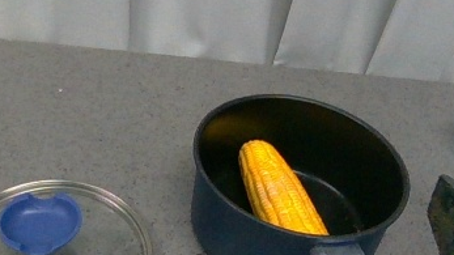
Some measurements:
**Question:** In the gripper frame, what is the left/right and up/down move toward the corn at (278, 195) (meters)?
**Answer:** Right 0.08 m, then down 0.21 m

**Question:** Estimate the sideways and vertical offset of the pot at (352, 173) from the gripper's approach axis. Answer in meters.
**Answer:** Right 0.17 m, then down 0.23 m

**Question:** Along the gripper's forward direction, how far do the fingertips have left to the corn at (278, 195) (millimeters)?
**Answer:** 242 mm

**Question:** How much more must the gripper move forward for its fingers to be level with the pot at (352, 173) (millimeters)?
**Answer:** 299 mm

